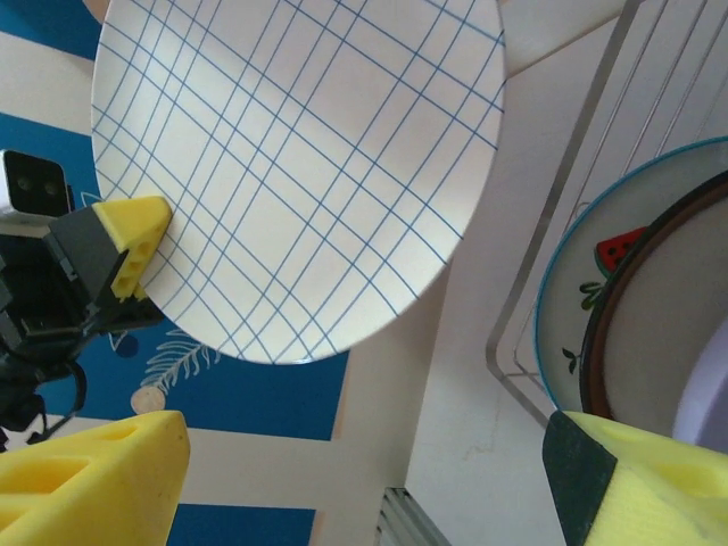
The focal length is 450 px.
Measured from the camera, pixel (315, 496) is 78.4 cm away.
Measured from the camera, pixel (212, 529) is 73.0 cm away.
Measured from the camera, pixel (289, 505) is 76.9 cm away.
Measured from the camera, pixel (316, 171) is 22.2 cm away.
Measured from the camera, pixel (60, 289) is 26.5 cm away.
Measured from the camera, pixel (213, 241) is 25.2 cm away.
